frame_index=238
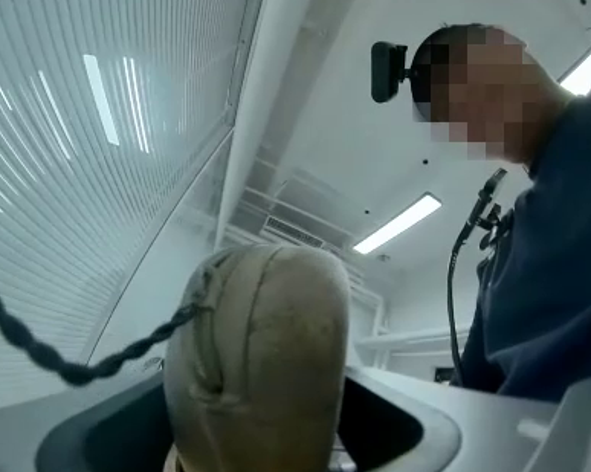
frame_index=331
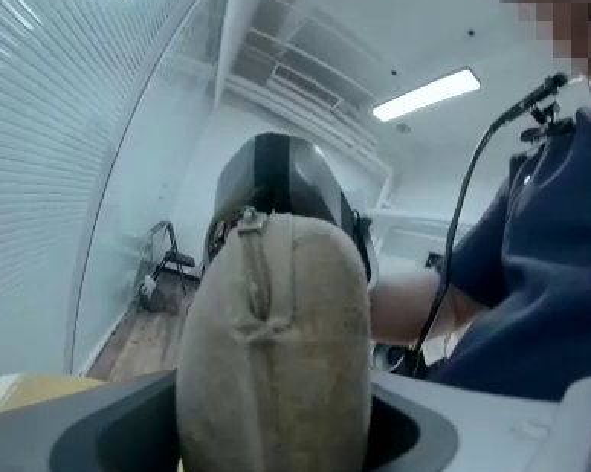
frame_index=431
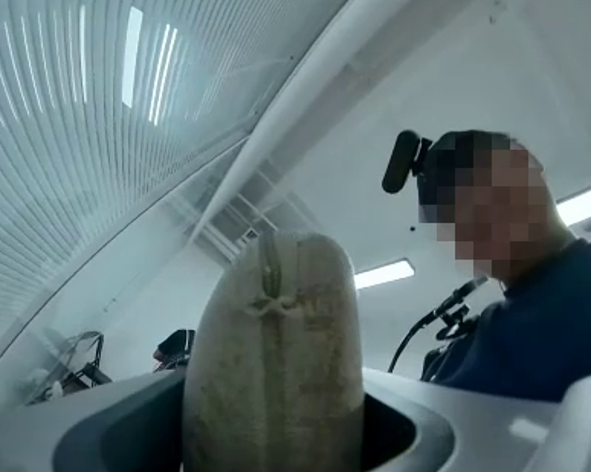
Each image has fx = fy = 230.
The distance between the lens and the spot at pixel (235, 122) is 3.5 ft.
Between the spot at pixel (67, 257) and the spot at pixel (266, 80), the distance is 3.5 ft.
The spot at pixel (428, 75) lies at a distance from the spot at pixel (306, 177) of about 5.3 ft.
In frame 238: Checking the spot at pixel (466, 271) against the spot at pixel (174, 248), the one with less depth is the spot at pixel (174, 248).
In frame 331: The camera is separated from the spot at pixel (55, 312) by 1.7 ft.
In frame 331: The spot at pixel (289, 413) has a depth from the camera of 0.2 ft.
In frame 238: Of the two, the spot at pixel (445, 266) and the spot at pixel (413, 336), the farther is the spot at pixel (445, 266).
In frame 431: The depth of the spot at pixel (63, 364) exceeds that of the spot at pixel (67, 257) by 2.3 ft.
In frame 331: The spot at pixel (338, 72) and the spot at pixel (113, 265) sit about 9.4 ft from each other.
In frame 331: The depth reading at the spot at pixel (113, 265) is 3.5 ft.
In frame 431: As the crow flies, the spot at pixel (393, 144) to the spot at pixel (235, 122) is 5.2 ft.
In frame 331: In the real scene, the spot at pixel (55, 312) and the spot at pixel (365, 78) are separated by 11.9 ft, point to point.
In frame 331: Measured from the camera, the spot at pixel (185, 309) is 7.3 ft away.
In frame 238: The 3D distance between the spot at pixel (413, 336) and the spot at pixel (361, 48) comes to 10.1 ft.
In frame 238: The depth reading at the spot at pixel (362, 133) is 7.6 ft.
